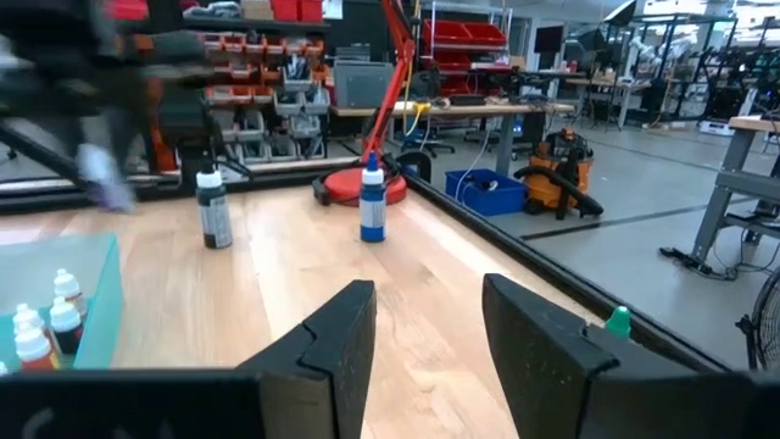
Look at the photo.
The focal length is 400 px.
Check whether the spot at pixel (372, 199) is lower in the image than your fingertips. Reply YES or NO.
NO
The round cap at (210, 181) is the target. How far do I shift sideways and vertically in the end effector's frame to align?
23.3 centimeters left, then 6.8 centimeters down
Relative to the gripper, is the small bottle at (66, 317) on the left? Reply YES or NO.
YES
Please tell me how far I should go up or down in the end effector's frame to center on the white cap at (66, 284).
11.8 centimeters down
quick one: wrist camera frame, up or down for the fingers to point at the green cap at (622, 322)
down
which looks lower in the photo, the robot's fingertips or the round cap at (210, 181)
the robot's fingertips
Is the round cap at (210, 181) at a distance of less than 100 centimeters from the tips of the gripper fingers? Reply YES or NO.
YES
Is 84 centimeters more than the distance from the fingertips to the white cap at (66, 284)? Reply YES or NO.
YES
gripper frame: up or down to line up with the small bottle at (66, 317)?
down
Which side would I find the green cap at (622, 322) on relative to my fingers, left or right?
right
